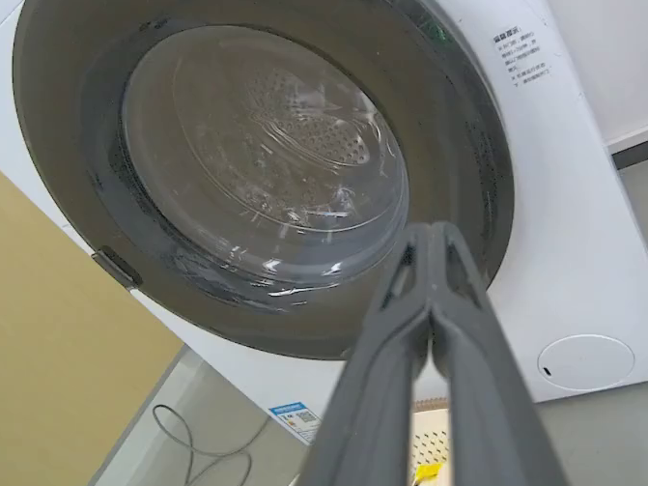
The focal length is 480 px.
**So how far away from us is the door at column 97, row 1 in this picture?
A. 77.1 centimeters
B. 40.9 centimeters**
B

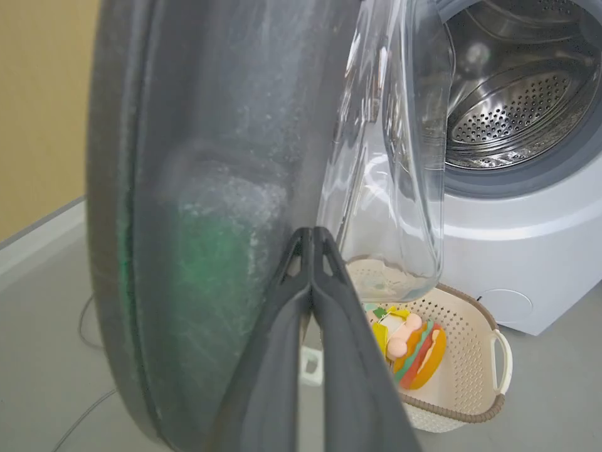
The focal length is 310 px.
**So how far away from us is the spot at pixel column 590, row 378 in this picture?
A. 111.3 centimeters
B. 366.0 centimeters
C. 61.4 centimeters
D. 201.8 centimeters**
C

